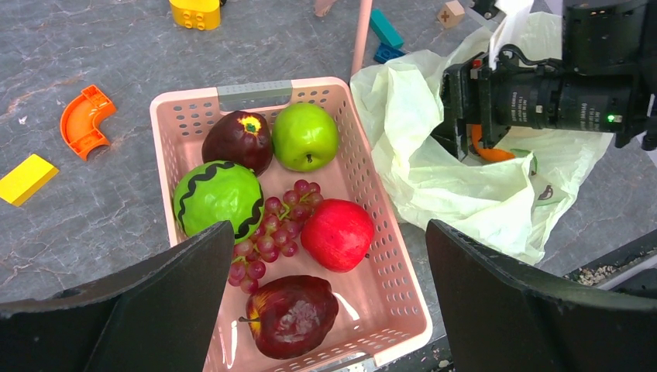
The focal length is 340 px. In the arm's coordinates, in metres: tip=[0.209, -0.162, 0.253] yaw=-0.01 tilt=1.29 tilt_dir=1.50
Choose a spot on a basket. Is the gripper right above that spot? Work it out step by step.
Basket: at (256, 94)
Spot straight below the gripper: (285, 281)
Offset right in the image: about -0.044 m
Offset up in the image: about 0.189 m
Image right, in the arm's axes = (cos(yaw), sin(yaw)) = (cos(-0.01), sin(-0.01)) = (1.000, -0.010)
Image up, in the arm's axes = (-sin(yaw), cos(yaw)) = (0.010, 1.000)
Move = offset right * image right + offset up * image up = -0.044 * (1.000, -0.010) + 0.189 * (0.010, 1.000) = (-0.042, 0.189) m
New position = tip + move = (0.209, -0.162) + (-0.042, 0.189) = (0.167, 0.027) m
Length of the move = sqrt((-0.042)^2 + 0.189^2) = 0.194 m
Lined up (within 0.02 m)? 0.194 >= 0.02, so no
